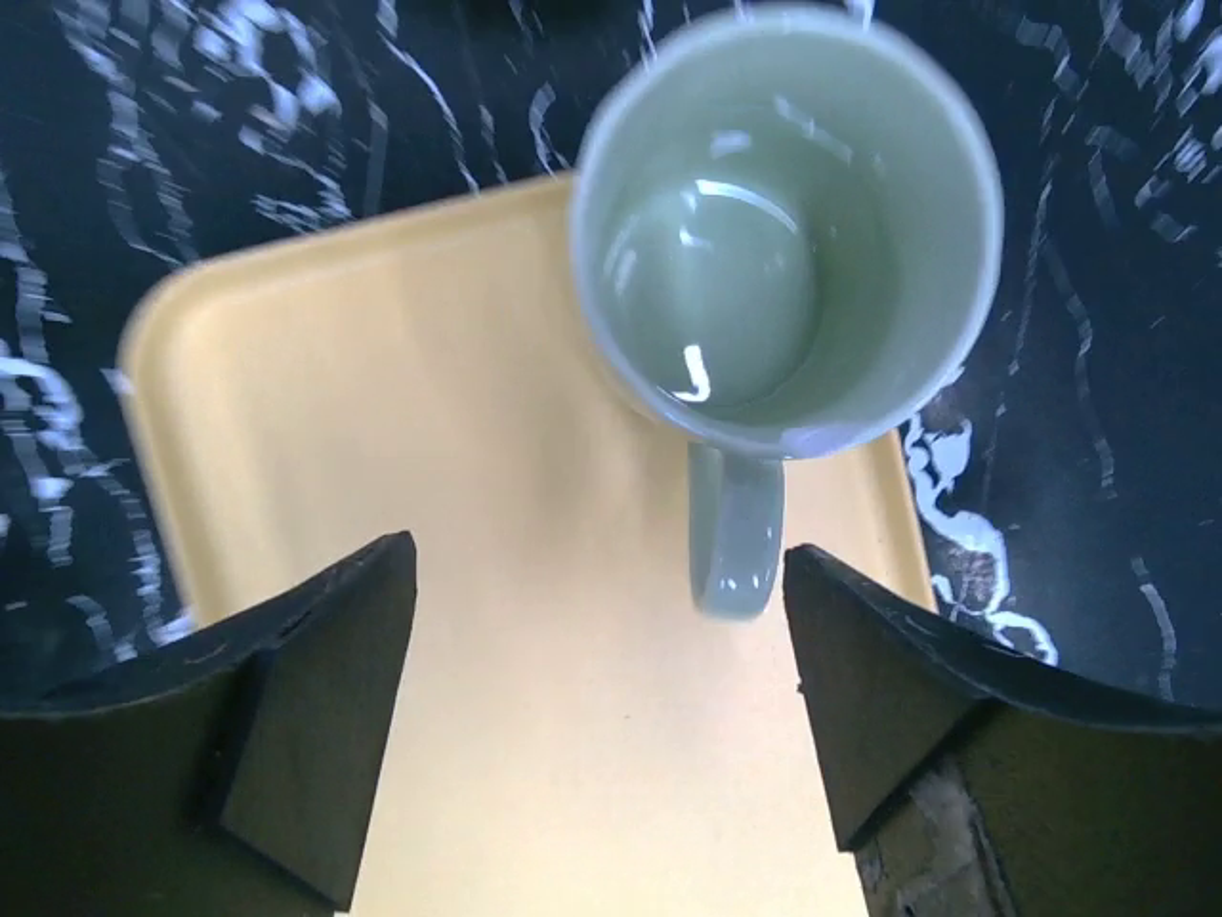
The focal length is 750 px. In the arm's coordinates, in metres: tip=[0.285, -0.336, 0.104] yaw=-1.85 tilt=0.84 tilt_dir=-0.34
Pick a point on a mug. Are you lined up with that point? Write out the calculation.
Mug: pixel (783, 249)
Spot straight below the gripper: (587, 519)
Gap right in the image ≈ 0.058 m
Gap up in the image ≈ 0.084 m
Image right, in the arm's axes = (cos(yaw), sin(yaw)) = (cos(-1.85), sin(-1.85)) = (-0.276, -0.961)
Image up, in the arm's axes = (-sin(yaw), cos(yaw)) = (0.961, -0.276)
Move = gap right × image right + gap up × image up = 0.058 × (-0.276, -0.961) + 0.084 × (0.961, -0.276) = (0.065, -0.079) m
Goal = tip + move = (0.285, -0.336) + (0.065, -0.079) = (0.350, -0.415) m
Distance to move = √(0.065² + (-0.079)²) = 0.102 m
Lined up (within 0.02 m)? 0.102 ≥ 0.02, so no
